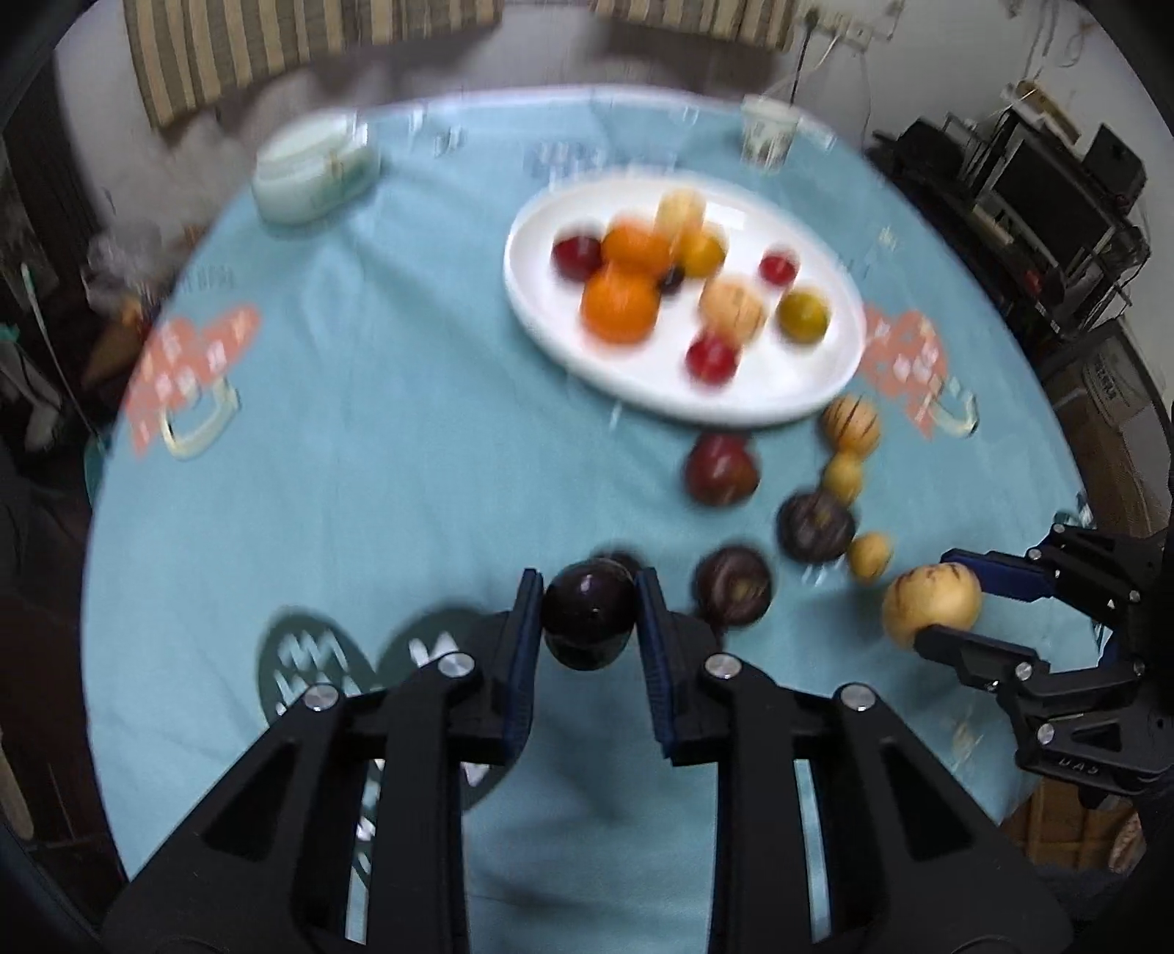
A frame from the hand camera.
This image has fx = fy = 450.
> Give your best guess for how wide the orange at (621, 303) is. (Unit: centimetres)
~4.4 centimetres
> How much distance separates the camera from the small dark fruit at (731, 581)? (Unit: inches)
~7.8 inches
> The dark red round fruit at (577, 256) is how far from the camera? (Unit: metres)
~0.264 metres
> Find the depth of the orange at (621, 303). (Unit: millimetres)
~239 millimetres
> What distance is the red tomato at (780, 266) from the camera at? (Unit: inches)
~11.4 inches
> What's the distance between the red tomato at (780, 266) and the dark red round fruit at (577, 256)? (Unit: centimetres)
~15.3 centimetres
